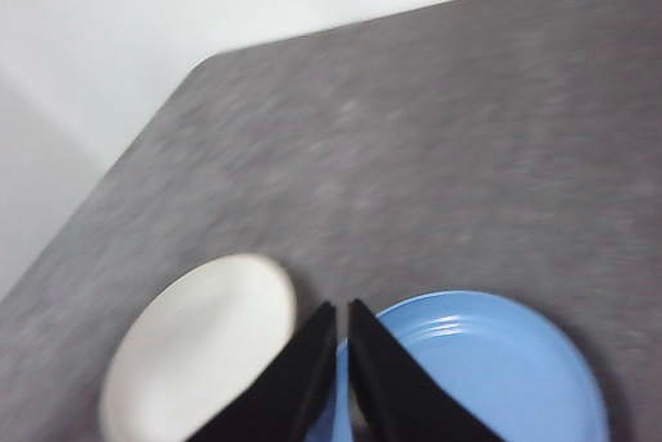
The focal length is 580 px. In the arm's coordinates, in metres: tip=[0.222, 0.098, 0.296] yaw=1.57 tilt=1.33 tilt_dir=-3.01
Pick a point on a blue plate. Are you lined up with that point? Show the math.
Blue plate: pixel (483, 390)
Where the gripper would land if it went straight down: below the picture
Error right in the picture ≈ -0.036 m
Error up in the picture ≈ 0.146 m
Picture right, in the arm's axes = (cos(yaw), sin(yaw)) = (cos(1.57), sin(1.57)) = (0.001, 1.000)
Picture up, in the arm's axes = (-sin(yaw), cos(yaw)) = (-1.000, 0.001)
Move = error right · picture right + error up · picture up = -0.036 · (0.001, 1.000) + 0.146 · (-1.000, 0.001) = (-0.146, -0.036) m
New position = tip + move = (0.222, 0.098) + (-0.146, -0.036) = (0.076, 0.062) m
Length of the move = √((-0.146)² + (-0.036)²) = 0.150 m
Lined up (within 0.02 m)? 0.150 ≥ 0.02, so no
